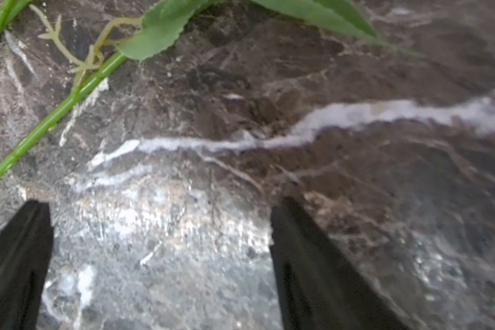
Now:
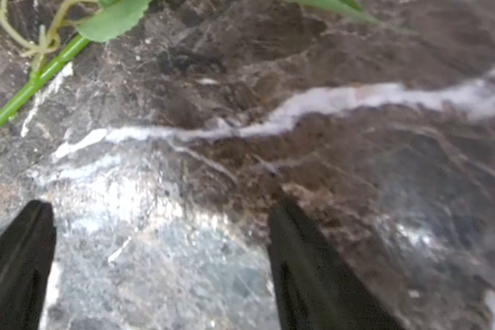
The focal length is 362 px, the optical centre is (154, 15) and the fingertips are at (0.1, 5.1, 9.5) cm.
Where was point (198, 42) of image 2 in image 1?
[225, 60]
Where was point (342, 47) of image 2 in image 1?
[358, 66]
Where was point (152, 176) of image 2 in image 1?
[182, 184]
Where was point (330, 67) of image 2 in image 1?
[347, 85]
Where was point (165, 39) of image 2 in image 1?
[194, 57]
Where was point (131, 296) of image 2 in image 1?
[161, 298]
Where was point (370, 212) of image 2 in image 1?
[386, 220]
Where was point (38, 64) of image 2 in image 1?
[80, 79]
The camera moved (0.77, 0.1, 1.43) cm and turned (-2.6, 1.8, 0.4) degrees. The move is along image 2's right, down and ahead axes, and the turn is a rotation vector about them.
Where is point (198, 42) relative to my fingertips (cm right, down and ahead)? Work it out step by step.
Same point in image 1: (225, 60)
Lens distortion: small
With the camera's turn undone = (225, 60) rotated by (2.6, -1.8, -0.4) degrees = (213, 43)
Parallax in x = 213 - 198 = 15 px
Pixels from centre = 213 - 154 = 59 px
Depth = (focal length * move right - pixels from centre * move ahead) / parallax = (362 * 0.77 - 59 * 1.43) / 15 = (278.74 - 84.37) / 15 = 194.37 / 15 = 13.0 cm
Right of the camera = (x - centre x) * depth / focal length = (198 - 154) * 13.0 / 362 = 1.6 cm
Down from the camera = (y - centre y) * depth / focal length = (42 - 15) * 13.0 / 362 = 1.0 cm
Offset = (right, down, depth) - fingertips = (1.6, 1.0, 13.0) - (0.1, 5.1, 9.5) = (1.5, -4.1, 3.5) cm
Is that point where the fingertips would close? no
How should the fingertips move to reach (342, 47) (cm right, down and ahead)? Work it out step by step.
Same point in image 1: (358, 66)
Lens distortion: small
With the camera's turn undone = (358, 66) rotated by (2.6, -1.8, -0.4) degrees = (343, 47)
Parallax in x = 343 - 342 = 1 px, too small to triangulate
Depth ≈ 11.3 cm
Right of the camera = (x - centre x) * depth / focal length = (342 - 154) * 11.3 / 362 = 5.9 cm
Down from the camera = (y - centre y) * depth / focal length = (47 - 15) * 11.3 / 362 = 1.0 cm
Offset = (right, down, depth) - fingertips = (5.9, 1.0, 11.3) - (0.1, 5.1, 9.5) = (5.8, -4.1, 1.8) cm
Is that point where the fingertips would close? no
